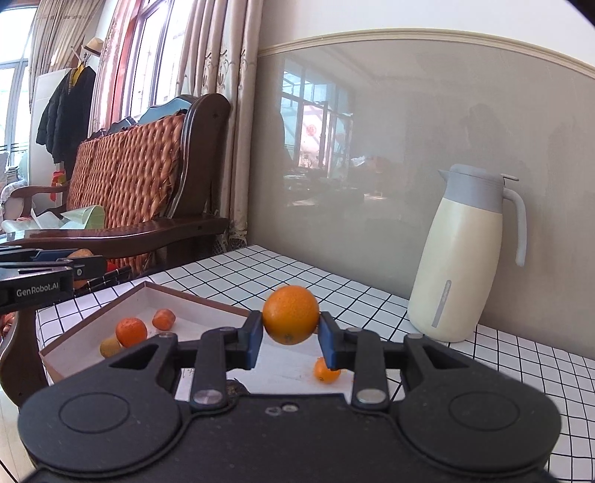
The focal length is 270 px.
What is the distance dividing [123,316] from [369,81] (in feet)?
2.066

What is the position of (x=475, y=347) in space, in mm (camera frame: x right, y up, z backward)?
(302, -157, -360)

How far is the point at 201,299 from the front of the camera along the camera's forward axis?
1.191ft

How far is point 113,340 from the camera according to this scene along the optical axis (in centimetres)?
27.7

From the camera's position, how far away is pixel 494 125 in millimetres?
365

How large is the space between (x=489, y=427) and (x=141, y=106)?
7.111 ft

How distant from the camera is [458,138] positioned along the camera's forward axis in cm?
41.7

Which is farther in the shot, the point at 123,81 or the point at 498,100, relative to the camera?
the point at 123,81

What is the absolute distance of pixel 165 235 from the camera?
0.576m

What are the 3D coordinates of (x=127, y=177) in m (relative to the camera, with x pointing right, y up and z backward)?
(-0.549, 0.249, -0.796)

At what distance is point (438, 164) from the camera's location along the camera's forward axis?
455 millimetres

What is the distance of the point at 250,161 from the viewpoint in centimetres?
73.9

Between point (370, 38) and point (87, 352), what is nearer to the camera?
point (87, 352)

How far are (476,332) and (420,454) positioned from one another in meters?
0.490

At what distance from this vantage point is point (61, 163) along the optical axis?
155.5 cm

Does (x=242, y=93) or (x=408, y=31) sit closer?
(x=408, y=31)

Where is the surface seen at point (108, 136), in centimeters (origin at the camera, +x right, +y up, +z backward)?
(-85.8, 54.1, -101.7)

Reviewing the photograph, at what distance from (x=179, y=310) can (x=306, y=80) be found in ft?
1.897

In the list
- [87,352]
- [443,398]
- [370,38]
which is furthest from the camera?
[370,38]

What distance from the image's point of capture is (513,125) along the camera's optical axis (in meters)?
0.341

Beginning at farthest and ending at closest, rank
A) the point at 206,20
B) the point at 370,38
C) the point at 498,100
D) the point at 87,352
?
the point at 206,20 → the point at 370,38 → the point at 498,100 → the point at 87,352

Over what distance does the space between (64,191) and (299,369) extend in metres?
2.301

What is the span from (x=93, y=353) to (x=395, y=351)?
349 millimetres
